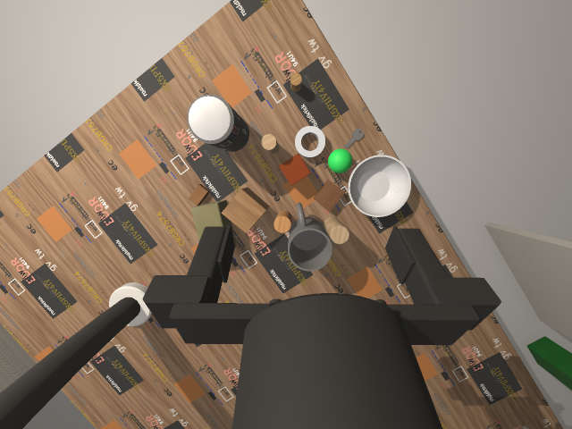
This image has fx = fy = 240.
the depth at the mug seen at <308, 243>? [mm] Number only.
476
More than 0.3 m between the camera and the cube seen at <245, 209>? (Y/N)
Y
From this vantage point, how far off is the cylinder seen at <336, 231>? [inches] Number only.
15.1
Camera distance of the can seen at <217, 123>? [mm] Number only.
332
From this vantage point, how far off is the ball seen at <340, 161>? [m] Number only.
0.411
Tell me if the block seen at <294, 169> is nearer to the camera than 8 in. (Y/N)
N
